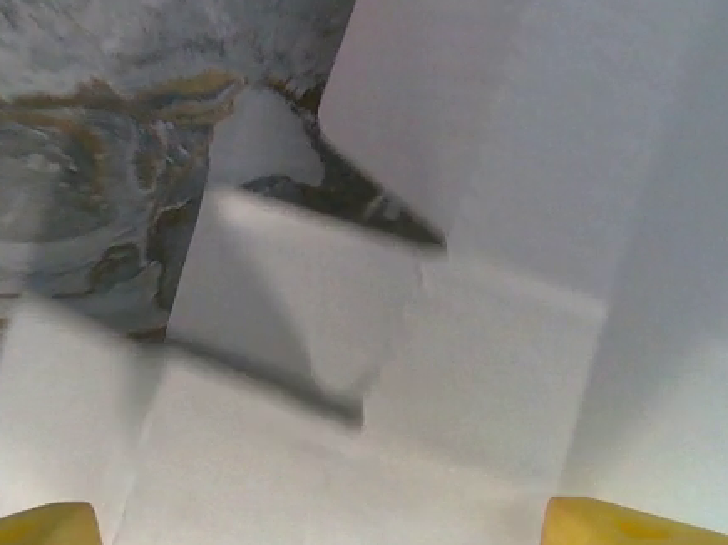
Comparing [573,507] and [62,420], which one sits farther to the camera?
[62,420]

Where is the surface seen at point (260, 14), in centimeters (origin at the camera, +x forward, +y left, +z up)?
(11.2, 1.8, 4.4)

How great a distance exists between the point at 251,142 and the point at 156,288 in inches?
1.23

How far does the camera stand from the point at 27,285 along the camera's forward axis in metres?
0.106

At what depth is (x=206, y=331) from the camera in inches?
4.54

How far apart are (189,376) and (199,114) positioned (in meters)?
0.046

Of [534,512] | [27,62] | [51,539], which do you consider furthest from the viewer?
[534,512]

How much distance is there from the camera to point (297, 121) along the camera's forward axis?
119 millimetres

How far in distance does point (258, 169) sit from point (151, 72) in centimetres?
2.4

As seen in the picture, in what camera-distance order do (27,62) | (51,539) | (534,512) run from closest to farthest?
(51,539) → (27,62) → (534,512)

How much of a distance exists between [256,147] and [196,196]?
0.014 m

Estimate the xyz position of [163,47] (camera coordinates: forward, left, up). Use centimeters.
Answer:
(10.6, 3.3, 3.7)

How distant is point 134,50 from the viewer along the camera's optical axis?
4.12 inches

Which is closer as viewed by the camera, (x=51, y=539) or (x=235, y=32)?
(x=51, y=539)

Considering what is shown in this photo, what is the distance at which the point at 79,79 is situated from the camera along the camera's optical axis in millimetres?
102

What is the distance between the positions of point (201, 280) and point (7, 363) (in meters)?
0.036

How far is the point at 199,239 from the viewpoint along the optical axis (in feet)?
0.377

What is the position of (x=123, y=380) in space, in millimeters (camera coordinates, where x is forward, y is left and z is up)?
(113, 43, -19)

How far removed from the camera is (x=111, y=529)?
4.51 inches

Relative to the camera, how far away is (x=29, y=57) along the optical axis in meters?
0.098

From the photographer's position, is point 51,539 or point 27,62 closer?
point 51,539

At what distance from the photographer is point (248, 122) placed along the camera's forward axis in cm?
11.5

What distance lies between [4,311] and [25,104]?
34 millimetres
